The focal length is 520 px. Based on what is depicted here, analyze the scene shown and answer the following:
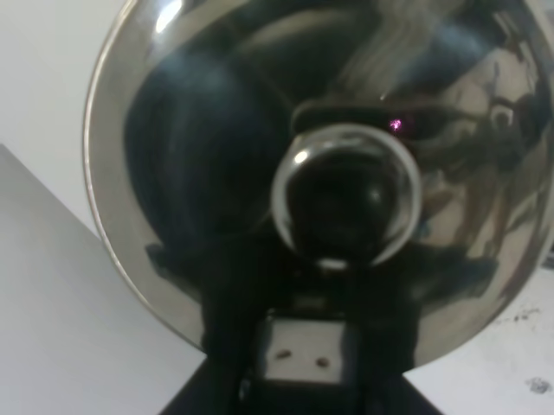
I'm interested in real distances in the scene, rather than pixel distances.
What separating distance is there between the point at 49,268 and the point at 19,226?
0.038 metres

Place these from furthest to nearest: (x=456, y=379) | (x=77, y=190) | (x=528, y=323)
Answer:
(x=77, y=190), (x=456, y=379), (x=528, y=323)

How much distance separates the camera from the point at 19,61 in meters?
0.304

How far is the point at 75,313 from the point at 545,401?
0.297 m

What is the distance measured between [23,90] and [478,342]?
288mm

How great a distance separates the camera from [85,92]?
0.287 meters

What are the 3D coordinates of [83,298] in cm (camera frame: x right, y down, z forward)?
(-13.9, 6.8, 38.3)

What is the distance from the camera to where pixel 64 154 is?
33.8cm

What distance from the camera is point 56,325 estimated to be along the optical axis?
0.361 m

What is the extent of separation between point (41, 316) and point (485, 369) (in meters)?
0.278

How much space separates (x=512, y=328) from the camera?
232 mm

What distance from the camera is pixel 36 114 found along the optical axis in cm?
32.7

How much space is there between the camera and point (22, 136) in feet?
1.154

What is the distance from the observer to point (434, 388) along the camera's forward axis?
0.284 meters

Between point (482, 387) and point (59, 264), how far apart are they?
290mm

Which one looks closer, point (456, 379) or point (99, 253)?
point (456, 379)

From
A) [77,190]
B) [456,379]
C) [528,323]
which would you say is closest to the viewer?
[528,323]

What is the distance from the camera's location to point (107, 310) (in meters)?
0.389

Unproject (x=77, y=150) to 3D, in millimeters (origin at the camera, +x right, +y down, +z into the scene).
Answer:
(-123, -33, 327)

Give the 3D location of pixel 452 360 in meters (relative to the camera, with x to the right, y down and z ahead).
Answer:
(0.087, 0.077, 0.264)

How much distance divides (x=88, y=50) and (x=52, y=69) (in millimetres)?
39

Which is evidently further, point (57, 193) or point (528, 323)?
point (57, 193)
